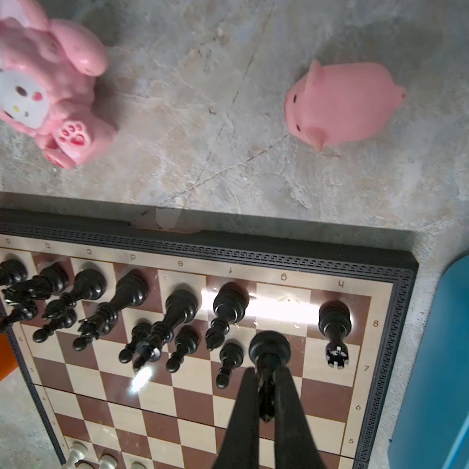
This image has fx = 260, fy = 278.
[request] With columns numbered from the left edge, is the column shift that would bring the h-file rook to the centre negative or positive?
[reply] Negative.
[request] Which half of a non-mirrored copy of this photo contains the pink pig toy, left or right?
[reply] Right.
